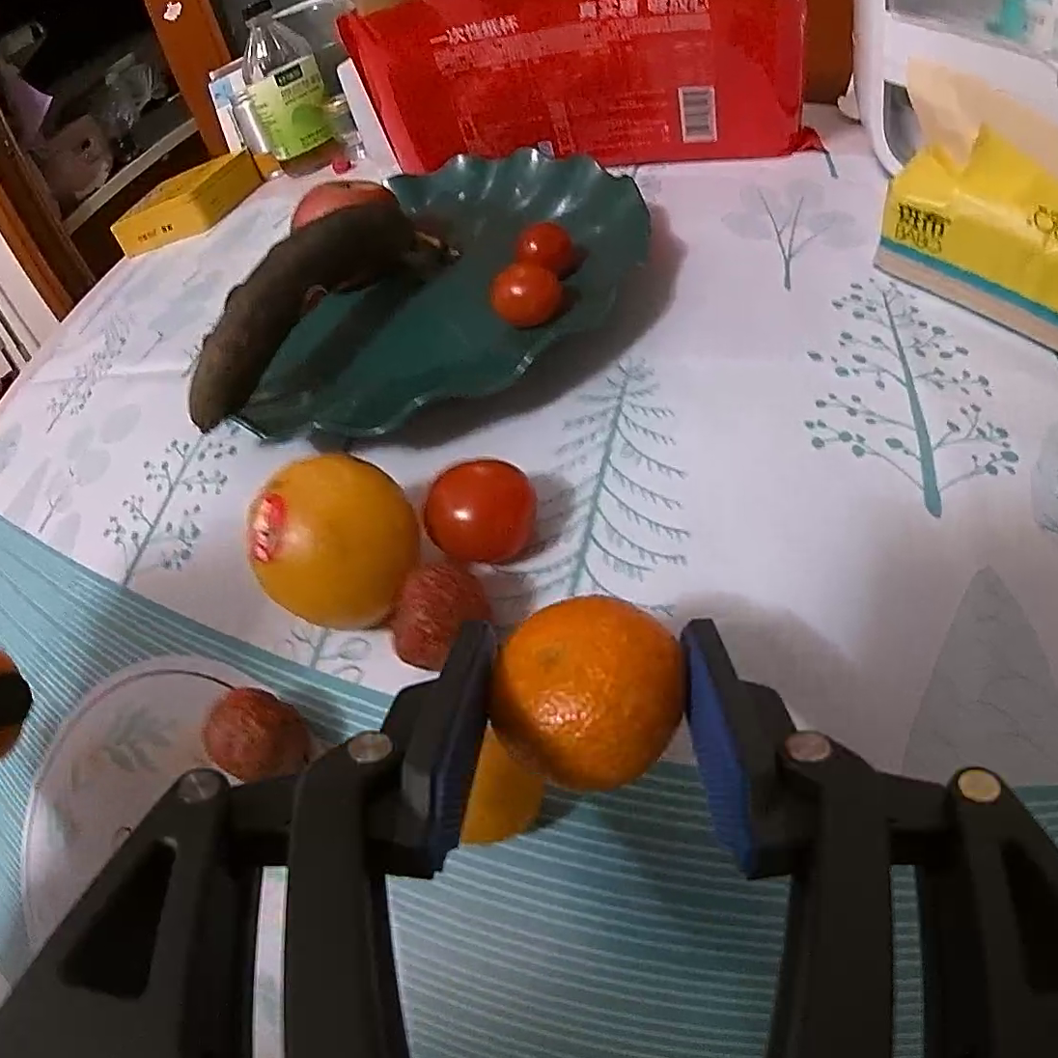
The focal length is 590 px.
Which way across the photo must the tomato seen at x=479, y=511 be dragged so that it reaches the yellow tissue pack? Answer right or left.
right
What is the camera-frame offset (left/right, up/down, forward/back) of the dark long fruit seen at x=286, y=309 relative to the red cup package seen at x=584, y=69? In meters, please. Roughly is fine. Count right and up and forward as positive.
(-0.13, -0.17, -0.07)
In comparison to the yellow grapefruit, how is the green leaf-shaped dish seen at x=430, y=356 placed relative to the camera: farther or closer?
farther
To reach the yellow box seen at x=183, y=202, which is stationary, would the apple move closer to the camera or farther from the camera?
farther
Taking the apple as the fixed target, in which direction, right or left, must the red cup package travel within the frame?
left
